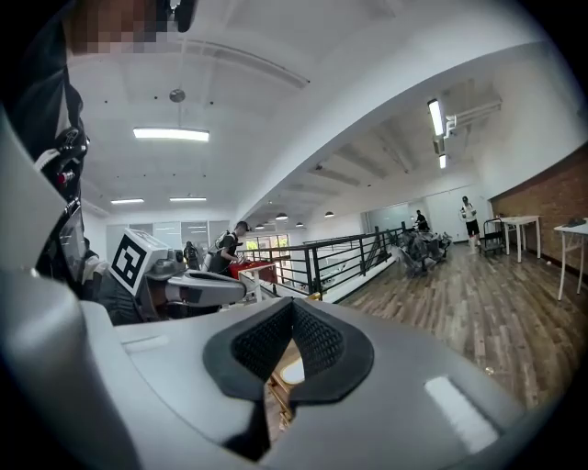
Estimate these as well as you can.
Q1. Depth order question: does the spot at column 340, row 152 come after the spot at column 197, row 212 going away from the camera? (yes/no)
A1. no

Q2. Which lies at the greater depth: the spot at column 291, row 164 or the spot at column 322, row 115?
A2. the spot at column 291, row 164

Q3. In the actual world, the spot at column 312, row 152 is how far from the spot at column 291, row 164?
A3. 50 cm

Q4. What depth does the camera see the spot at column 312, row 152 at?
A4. 163 cm

